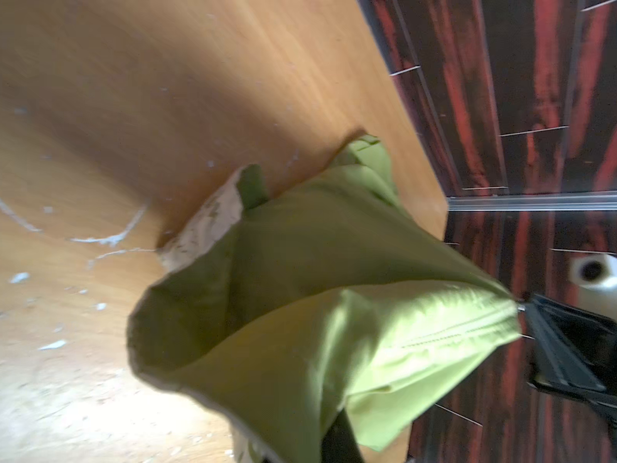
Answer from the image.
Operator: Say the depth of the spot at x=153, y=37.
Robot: The spot at x=153, y=37 appears at a camera distance of 206 mm.
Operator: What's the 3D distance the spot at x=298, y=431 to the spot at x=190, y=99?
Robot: The real-world distance between the spot at x=298, y=431 and the spot at x=190, y=99 is approximately 245 mm.
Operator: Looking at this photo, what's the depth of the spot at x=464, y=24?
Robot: The picture puts the spot at x=464, y=24 at a depth of 421 mm.
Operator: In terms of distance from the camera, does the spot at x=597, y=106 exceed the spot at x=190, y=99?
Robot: Yes.
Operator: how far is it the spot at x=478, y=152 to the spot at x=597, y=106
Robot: The spot at x=478, y=152 and the spot at x=597, y=106 sit about 214 mm from each other.
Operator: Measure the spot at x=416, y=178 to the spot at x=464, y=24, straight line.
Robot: The actual distance between the spot at x=416, y=178 and the spot at x=464, y=24 is close to 282 mm.
